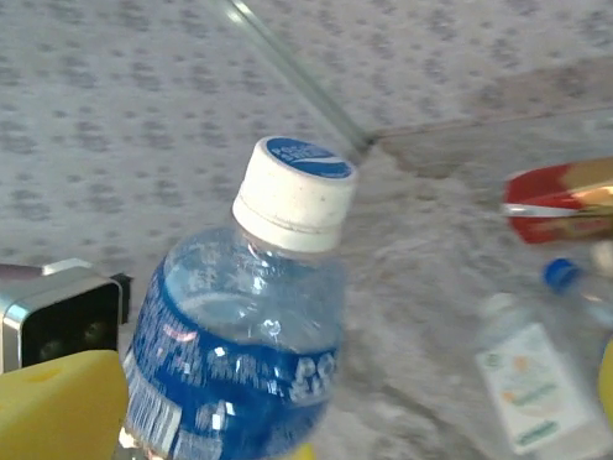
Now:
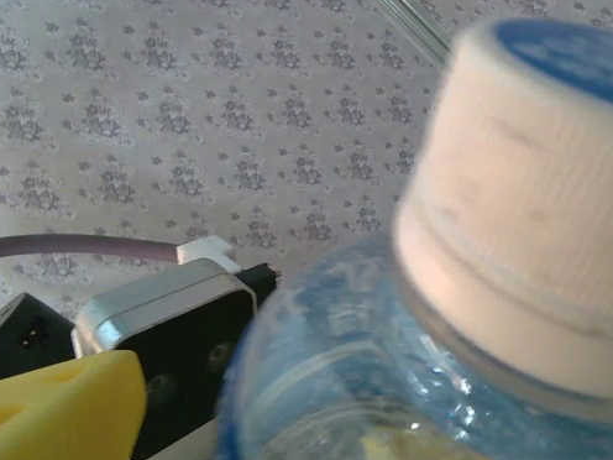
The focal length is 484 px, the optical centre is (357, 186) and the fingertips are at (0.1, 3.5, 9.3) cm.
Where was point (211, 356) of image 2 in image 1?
[87, 333]
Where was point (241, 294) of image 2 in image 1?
[112, 286]
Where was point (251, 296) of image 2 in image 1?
[118, 287]
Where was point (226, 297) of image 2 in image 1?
[102, 287]
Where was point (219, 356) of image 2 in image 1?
[92, 333]
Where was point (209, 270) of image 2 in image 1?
[85, 272]
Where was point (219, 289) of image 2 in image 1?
[96, 283]
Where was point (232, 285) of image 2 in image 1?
[105, 280]
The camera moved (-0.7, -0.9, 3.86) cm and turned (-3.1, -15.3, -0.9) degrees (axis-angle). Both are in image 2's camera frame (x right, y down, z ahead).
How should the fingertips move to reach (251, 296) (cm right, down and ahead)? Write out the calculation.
In image 1: (118, 287)
Lens distortion: small
With the camera's turn undone = (118, 287) rotated by (3.1, 15.3, 0.9) degrees = (263, 250)
Shift in y = 250 - 296 = -46 px
Pixels from centre = 250 - 186 = 64 px
Depth = (focal length * move down - pixels from centre * move ahead) / shift = (484 * (-0.9) - 64 * 3.86) / (-46) = (-435.6 - 247.04) / (-46) = -682.64 / (-46) = 14.8 cm
Right of the camera = (x - centre x) * depth / focal length = (251 - 357) * 14.8 / 484 = -3.2 cm
Down from the camera = (y - centre y) * depth / focal length = (296 - 186) * 14.8 / 484 = 3.4 cm
From the fingertips = (right, down, depth) - fingertips = (-3.2, 3.4, 14.8) - (0.1, 3.5, 9.3) = (-3.3, -0.1, 5.5) cm
Between the fingers? no
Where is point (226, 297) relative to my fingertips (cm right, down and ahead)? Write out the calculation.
In image 1: (102, 287)
Lens distortion: small
With the camera's turn undone = (102, 287) rotated by (3.1, 15.3, 0.9) degrees = (250, 249)
Shift in y = 249 - 297 = -48 px
Pixels from centre = 249 - 186 = 63 px
Depth = (focal length * move down - pixels from centre * move ahead) / shift = (484 * (-0.9) - 63 * 3.86) / (-48) = (-435.6 - 243.18) / (-48) = -678.78 / (-48) = 14.1 cm
Right of the camera = (x - centre x) * depth / focal length = (226 - 357) * 14.1 / 484 = -3.8 cm
Down from the camera = (y - centre y) * depth / focal length = (297 - 186) * 14.1 / 484 = 3.2 cm
From the fingertips = (right, down, depth) - fingertips = (-3.8, 3.2, 14.1) - (0.1, 3.5, 9.3) = (-3.9, -0.3, 4.8) cm
Between the fingers? no
